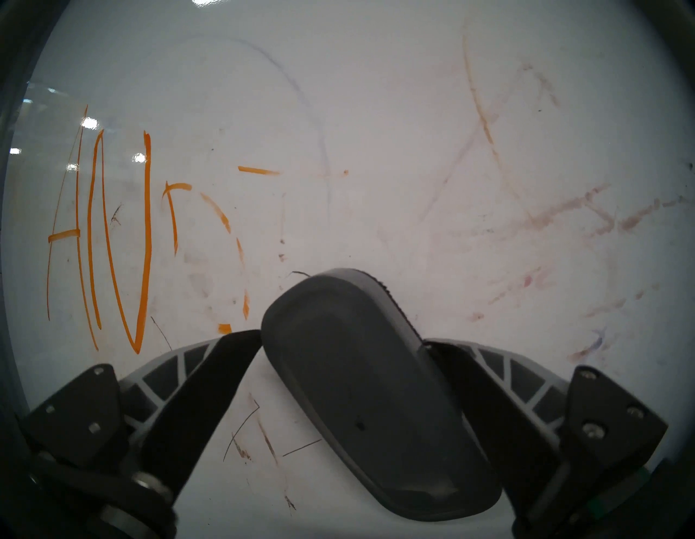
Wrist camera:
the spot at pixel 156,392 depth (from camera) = 6.1 cm
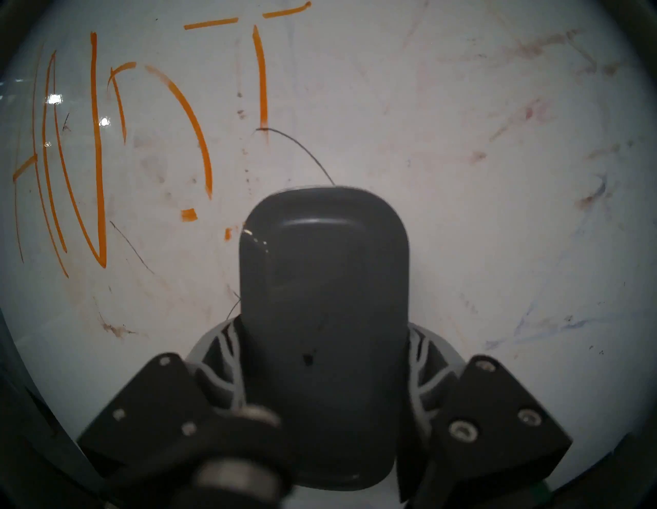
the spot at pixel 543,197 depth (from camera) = 8.8 cm
